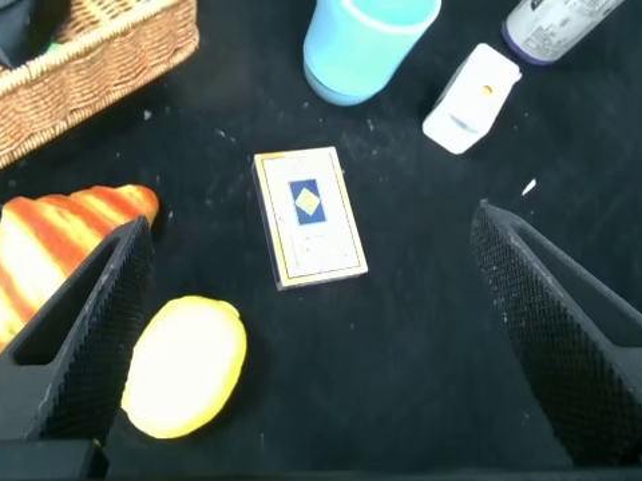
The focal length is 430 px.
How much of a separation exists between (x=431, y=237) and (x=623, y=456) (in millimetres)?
275

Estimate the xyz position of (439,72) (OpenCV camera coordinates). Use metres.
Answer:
(0.107, -0.154, 0.406)

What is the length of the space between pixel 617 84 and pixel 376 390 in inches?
16.07

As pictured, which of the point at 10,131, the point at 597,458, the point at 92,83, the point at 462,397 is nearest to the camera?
the point at 597,458

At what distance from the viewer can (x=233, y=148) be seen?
32.1 centimetres

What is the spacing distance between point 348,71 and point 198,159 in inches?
4.98

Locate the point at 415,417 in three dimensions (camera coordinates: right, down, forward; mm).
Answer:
(62, 118, 295)

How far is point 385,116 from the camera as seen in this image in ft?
1.219

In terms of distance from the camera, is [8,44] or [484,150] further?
[484,150]

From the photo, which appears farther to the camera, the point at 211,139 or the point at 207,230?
the point at 211,139

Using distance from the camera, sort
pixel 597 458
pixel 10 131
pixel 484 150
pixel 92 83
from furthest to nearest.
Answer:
1. pixel 484 150
2. pixel 92 83
3. pixel 10 131
4. pixel 597 458

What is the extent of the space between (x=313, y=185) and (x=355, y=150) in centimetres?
6.2

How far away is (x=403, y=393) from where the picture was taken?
29.8cm

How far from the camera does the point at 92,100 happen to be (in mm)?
285

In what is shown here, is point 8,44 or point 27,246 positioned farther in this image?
point 8,44

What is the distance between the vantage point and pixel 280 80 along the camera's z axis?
353mm

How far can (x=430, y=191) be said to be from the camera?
14.15 inches

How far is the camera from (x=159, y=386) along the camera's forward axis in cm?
21.0

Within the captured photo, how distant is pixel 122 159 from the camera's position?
293 millimetres

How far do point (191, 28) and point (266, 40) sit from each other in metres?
0.070

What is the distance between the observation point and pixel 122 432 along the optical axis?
241 mm

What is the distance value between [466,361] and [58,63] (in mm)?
328

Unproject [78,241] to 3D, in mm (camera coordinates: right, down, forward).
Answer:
(-135, 0, 228)
